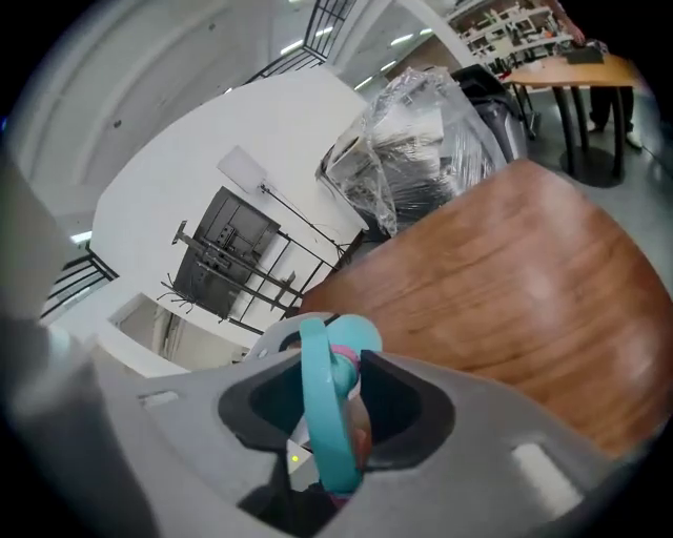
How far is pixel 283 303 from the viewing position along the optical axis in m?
1.614

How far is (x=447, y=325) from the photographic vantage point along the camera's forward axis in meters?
0.239

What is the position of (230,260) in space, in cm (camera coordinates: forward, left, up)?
(121.6, 92.5, 7.8)

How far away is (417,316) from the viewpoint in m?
0.292

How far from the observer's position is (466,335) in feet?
0.669

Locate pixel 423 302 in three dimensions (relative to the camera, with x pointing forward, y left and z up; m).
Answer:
(0.300, -0.174, -0.068)

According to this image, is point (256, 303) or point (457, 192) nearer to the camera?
point (457, 192)

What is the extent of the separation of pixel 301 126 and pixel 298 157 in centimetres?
37.6

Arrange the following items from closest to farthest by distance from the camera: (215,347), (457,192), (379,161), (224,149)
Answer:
1. (379,161)
2. (457,192)
3. (224,149)
4. (215,347)

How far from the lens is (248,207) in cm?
125.0

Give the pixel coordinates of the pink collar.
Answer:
(350, 353)

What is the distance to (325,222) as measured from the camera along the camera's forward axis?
1.654 metres

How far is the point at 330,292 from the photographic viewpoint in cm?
59.0

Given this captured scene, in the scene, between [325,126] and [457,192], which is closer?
[457,192]

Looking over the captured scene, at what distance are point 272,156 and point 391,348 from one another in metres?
1.792

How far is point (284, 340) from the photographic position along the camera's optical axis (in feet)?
0.501

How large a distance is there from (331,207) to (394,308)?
1510mm

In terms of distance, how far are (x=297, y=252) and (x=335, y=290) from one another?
1151 millimetres
